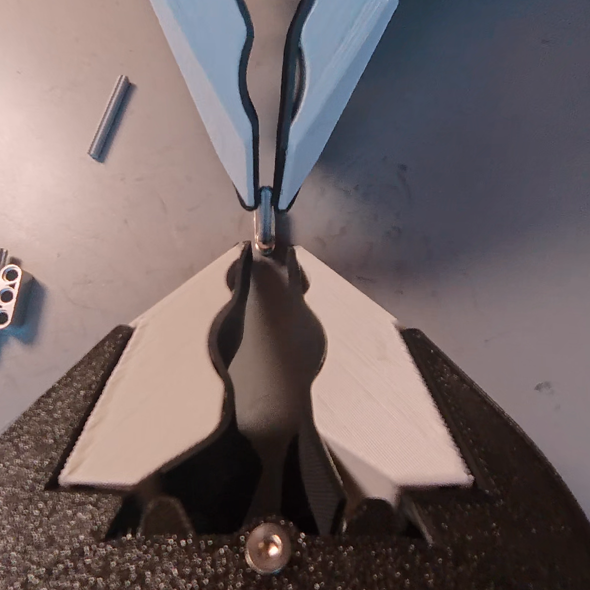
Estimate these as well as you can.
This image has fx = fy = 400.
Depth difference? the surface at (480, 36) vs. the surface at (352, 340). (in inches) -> 3.7 inches
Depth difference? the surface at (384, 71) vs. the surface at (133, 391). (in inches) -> 4.1 inches
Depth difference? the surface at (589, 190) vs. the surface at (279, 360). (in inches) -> 0.9 inches
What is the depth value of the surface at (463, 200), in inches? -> 6.6 inches
